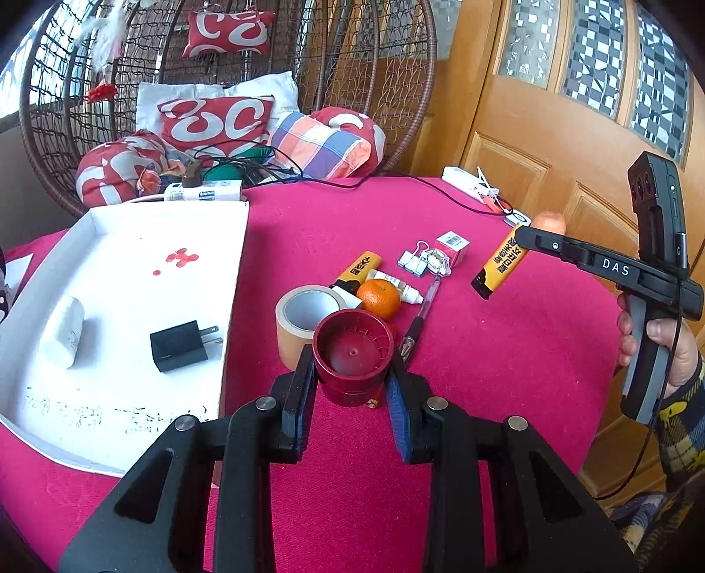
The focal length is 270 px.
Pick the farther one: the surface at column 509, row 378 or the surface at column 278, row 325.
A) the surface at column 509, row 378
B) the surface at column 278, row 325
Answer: A
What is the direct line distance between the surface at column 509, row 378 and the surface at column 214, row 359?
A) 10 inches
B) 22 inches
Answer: A
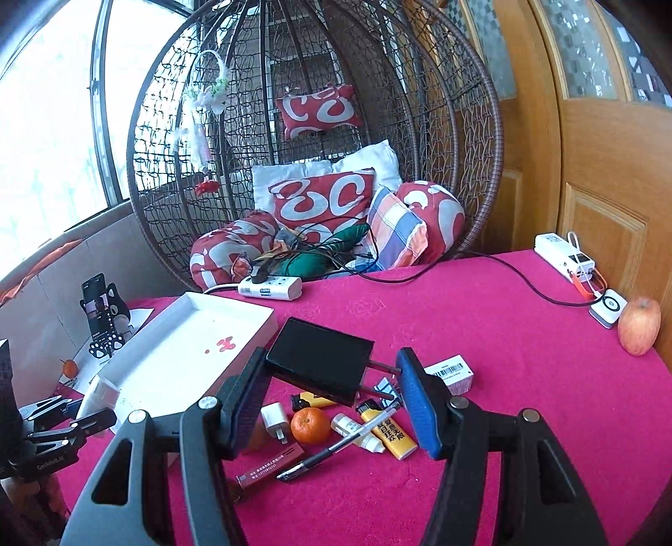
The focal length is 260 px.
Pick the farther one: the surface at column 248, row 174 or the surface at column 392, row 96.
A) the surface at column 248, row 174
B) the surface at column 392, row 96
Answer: A
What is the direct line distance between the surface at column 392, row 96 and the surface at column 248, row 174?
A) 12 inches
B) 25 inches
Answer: B
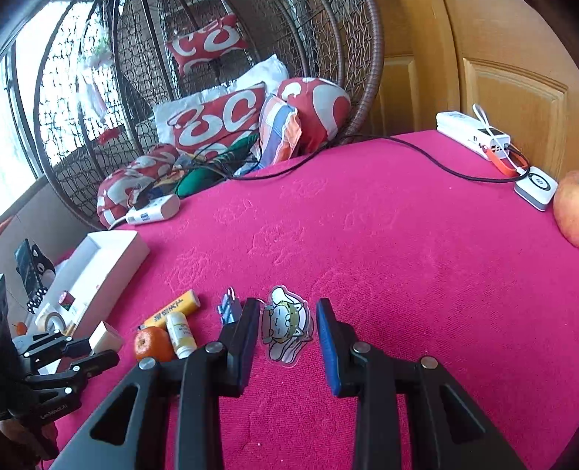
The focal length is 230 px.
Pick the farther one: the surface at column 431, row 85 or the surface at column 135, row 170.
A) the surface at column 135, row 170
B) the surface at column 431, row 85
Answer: A
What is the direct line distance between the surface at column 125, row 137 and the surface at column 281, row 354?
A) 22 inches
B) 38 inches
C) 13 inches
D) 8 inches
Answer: B
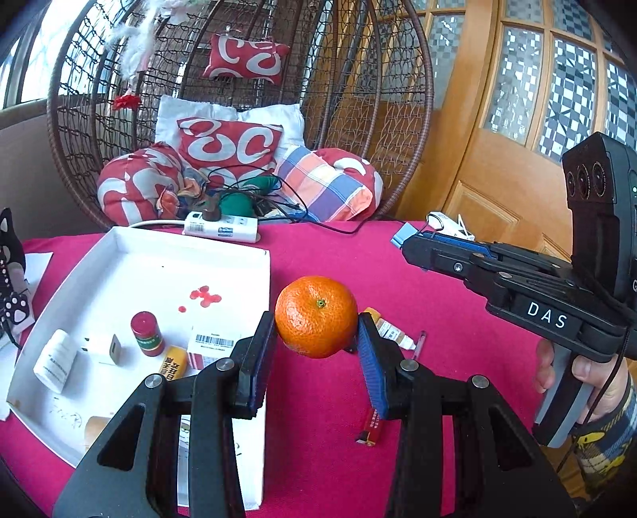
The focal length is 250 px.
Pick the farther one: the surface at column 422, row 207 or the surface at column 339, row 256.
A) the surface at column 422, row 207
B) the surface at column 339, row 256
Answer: A
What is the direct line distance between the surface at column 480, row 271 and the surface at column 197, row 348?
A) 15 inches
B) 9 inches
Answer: B
